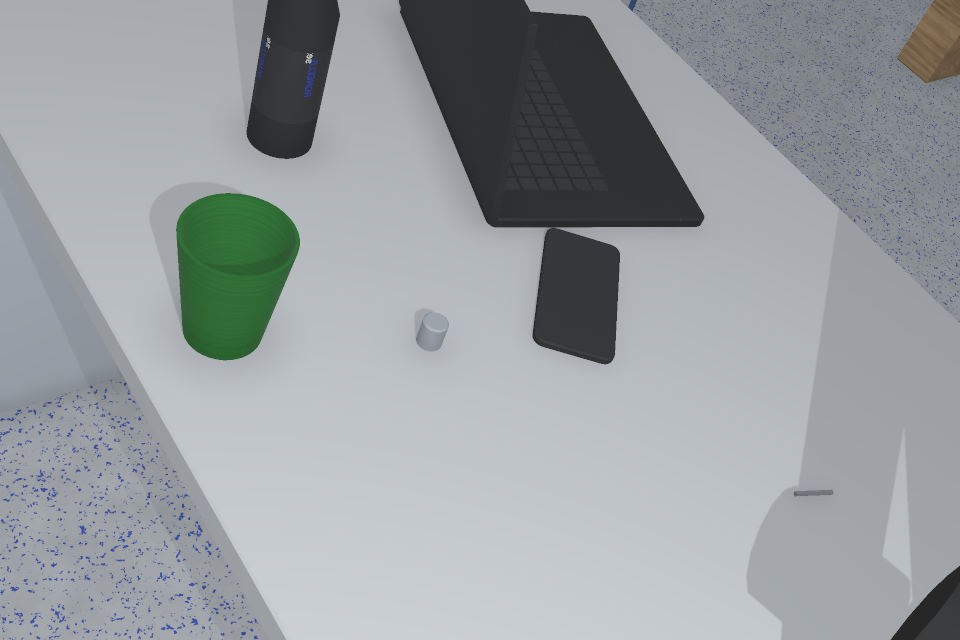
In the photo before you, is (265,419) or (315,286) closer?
(265,419)

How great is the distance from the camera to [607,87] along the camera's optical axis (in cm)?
122.2

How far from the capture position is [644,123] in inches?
47.02

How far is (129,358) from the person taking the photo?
82.3cm

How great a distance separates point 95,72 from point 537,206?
1.378 ft

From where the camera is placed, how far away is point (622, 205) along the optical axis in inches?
42.82

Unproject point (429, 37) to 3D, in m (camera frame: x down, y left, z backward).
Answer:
(-0.283, 0.051, -1.130)

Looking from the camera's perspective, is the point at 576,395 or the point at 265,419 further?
the point at 576,395

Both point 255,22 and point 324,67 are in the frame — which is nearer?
point 324,67

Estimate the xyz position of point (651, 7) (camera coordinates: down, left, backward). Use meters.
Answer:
(-0.780, -0.428, -2.820)

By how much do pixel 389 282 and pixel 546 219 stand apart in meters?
0.178

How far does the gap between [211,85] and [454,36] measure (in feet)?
0.761

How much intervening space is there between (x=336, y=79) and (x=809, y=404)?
547 mm

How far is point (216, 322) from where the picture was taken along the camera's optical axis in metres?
0.805

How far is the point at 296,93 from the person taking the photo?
96.4 centimetres

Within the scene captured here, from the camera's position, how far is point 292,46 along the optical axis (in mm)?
930

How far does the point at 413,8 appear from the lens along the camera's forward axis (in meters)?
1.173
